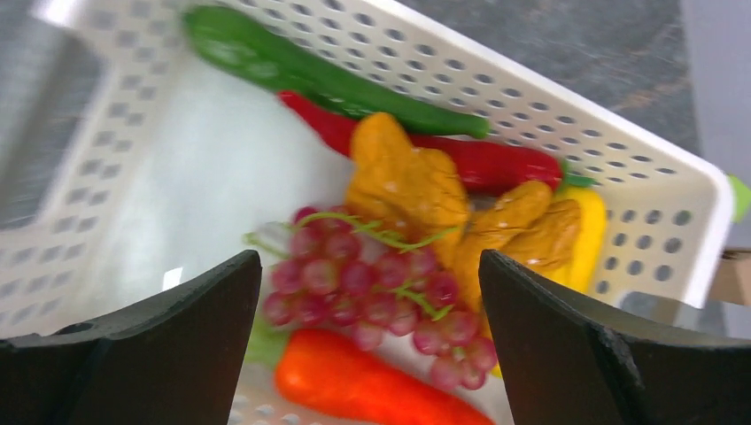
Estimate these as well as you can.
Cropping away the upper part of the picture bit by bit, which of the red chili located at <496, 167> or the green pepper located at <236, 44> is the last to remain?

the red chili

Along the image's horizontal, which way should someone push the green pepper located at <236, 44> to move it toward the red chili located at <496, 167>, right or left?

right

Suppose the green pepper located at <236, 44> and the red chili located at <496, 167> swapped spots. In the image, which side of the red chili located at <496, 167> would the green pepper located at <236, 44> then be on: left or right?

right

If this photo were turned upside down, which would then appear higher in it: the green pepper located at <236, 44> or the red chili located at <496, 167>?

the red chili

